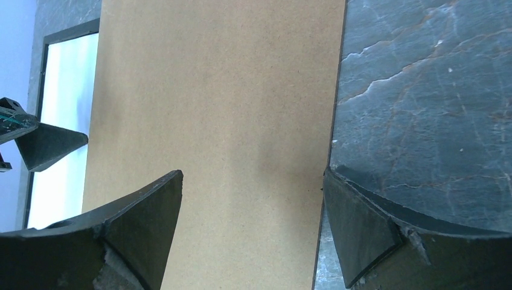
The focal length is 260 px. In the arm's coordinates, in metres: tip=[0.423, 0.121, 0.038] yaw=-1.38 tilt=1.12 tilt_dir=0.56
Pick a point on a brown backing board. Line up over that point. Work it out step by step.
Brown backing board: at (217, 69)
Where the gripper would land: (279, 175)
Offset right in the image ≈ -0.054 m
Offset up in the image ≈ 0.085 m
Image right, in the arm's axes = (cos(yaw), sin(yaw)) = (cos(-1.38), sin(-1.38)) = (0.190, -0.982)
Image up, in the arm's axes = (-sin(yaw), cos(yaw)) = (0.982, 0.190)
Move = offset right × image right + offset up × image up = -0.054 × (0.190, -0.982) + 0.085 × (0.982, 0.190) = (0.073, 0.069) m
Target = tip + move = (0.423, 0.121) + (0.073, 0.069) = (0.496, 0.190) m
Length of the move = √(0.073² + 0.069²) = 0.100 m
Lined up before moving (within 0.02 m)? 0.100 ≥ 0.02, so no
